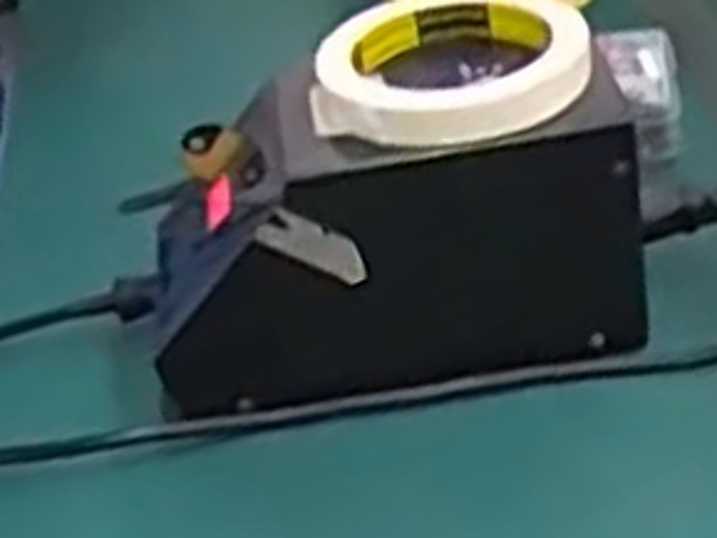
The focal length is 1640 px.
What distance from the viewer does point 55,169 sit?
1.262 metres

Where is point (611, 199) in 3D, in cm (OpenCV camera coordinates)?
(9.3, -2.6, 60.0)

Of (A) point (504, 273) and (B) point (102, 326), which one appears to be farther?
(B) point (102, 326)

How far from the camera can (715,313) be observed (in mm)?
627

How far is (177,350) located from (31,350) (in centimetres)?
11.1

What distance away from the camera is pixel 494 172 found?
0.589 m

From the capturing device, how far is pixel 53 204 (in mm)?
1253

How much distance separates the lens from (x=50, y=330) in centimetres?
70.7

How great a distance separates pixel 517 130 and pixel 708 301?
0.112 m

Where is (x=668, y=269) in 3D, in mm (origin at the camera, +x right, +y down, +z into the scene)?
(123, 0, 645)

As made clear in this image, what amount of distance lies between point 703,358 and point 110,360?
0.836 feet

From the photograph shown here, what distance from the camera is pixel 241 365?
62.5 centimetres

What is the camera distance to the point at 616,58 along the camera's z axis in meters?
0.787

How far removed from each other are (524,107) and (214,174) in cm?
14.6

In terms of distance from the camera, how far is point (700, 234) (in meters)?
0.651

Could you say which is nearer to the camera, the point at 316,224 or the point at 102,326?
the point at 316,224

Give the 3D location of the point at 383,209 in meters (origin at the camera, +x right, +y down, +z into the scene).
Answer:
(0.009, -0.021, 0.592)

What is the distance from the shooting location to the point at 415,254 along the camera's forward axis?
0.602 metres

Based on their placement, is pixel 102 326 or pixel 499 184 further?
pixel 102 326

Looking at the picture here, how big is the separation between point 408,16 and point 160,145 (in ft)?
1.937

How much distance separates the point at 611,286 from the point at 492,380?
5.8 centimetres
